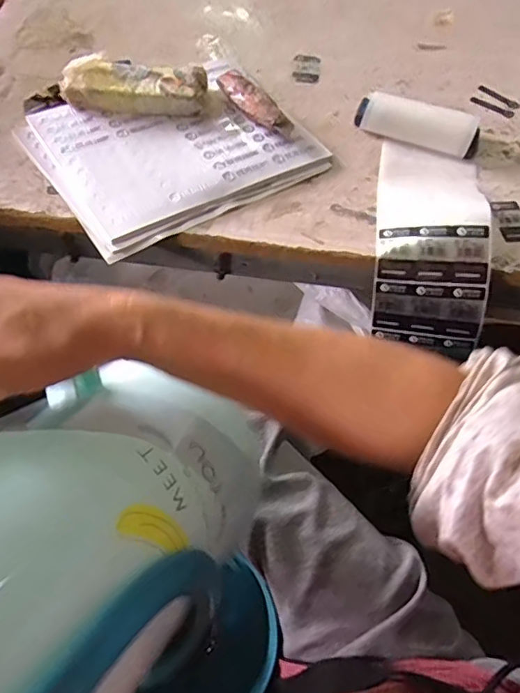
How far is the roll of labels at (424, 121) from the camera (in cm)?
58.7
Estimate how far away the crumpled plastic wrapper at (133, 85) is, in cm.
57.3
